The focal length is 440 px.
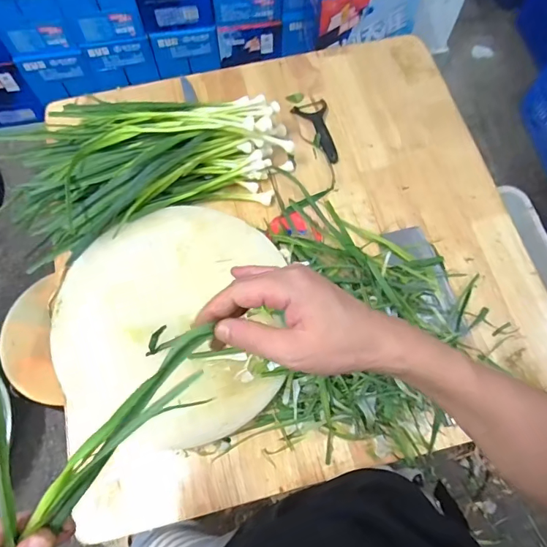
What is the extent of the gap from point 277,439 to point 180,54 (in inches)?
54.21

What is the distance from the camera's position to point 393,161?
2.629ft

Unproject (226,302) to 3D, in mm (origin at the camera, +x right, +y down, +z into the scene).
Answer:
(-34, 21, 317)

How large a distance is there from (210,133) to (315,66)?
0.313m

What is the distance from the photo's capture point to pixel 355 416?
625 millimetres

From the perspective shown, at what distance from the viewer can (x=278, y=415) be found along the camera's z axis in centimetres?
63.9

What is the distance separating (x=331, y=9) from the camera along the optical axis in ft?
4.003

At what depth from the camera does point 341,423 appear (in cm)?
64.2

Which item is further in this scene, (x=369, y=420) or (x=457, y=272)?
(x=457, y=272)

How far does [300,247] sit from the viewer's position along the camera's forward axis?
705 millimetres

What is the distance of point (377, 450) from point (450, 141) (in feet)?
1.847

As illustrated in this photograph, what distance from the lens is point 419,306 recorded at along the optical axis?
0.683 m

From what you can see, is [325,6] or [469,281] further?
[325,6]

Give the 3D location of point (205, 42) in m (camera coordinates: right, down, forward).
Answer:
(-0.232, -0.792, 1.491)

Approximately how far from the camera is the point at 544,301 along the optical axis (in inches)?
27.84

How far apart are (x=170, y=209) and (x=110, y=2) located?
38.51 inches

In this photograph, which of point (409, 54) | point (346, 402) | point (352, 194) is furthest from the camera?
point (409, 54)

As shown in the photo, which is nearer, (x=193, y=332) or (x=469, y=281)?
(x=193, y=332)

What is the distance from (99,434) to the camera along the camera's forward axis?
0.297 m

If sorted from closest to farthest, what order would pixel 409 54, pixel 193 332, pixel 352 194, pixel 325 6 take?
pixel 193 332 < pixel 352 194 < pixel 409 54 < pixel 325 6

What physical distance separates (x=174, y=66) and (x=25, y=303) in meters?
0.990

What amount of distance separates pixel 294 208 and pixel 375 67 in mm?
365

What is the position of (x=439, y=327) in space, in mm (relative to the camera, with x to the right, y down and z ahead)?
(255, 82, 668)
